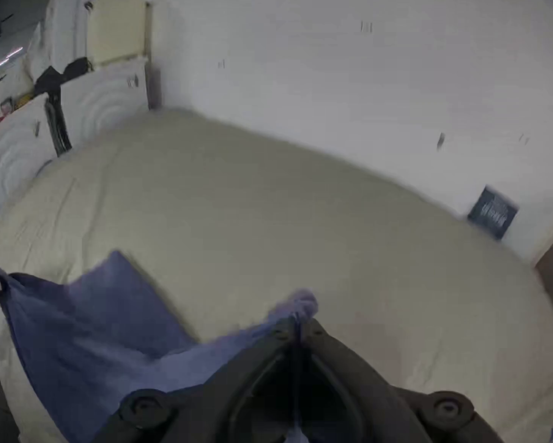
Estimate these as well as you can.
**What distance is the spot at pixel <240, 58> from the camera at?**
approx. 787 mm

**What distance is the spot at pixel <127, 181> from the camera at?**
approx. 530 mm

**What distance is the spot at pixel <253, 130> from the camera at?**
approx. 930 mm

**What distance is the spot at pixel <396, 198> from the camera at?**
approx. 581 mm

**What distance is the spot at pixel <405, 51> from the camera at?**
approx. 449 mm

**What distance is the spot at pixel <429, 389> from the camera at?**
approx. 196 mm

